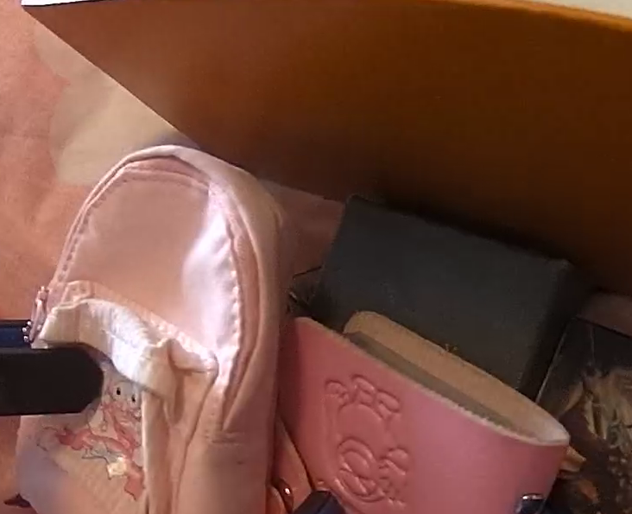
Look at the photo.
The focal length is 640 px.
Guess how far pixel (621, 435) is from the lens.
14.0 cm
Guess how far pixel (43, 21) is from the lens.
18.4 cm
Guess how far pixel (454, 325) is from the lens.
16.4 cm
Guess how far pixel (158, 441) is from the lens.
15.0 cm
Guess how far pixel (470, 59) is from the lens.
10.1 cm
